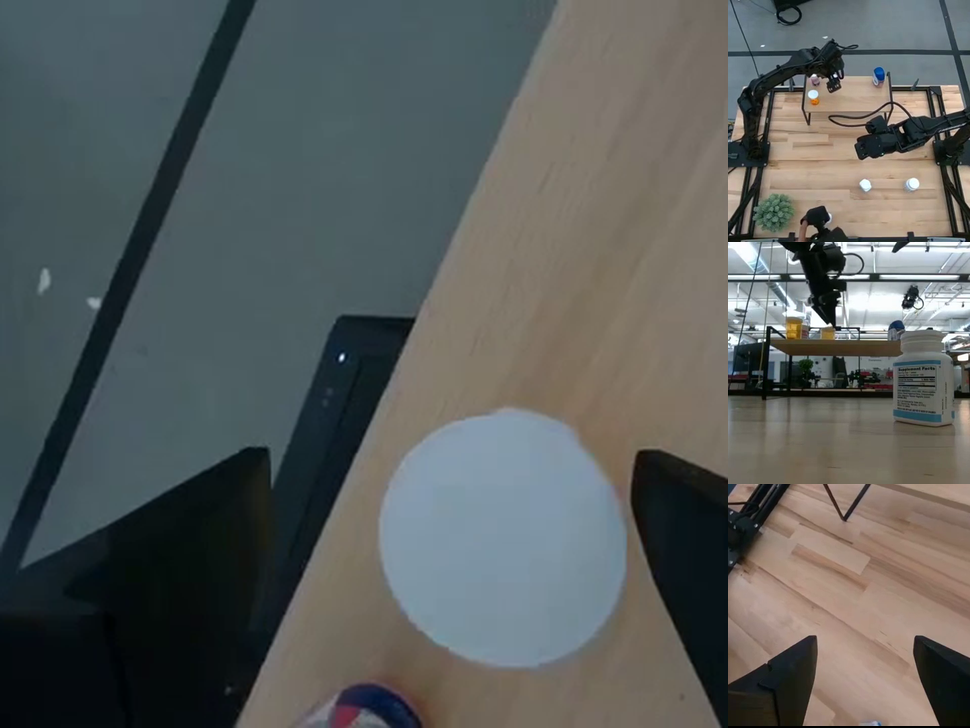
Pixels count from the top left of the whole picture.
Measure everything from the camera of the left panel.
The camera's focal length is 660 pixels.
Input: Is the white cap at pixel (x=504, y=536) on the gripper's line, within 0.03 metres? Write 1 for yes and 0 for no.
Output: 1
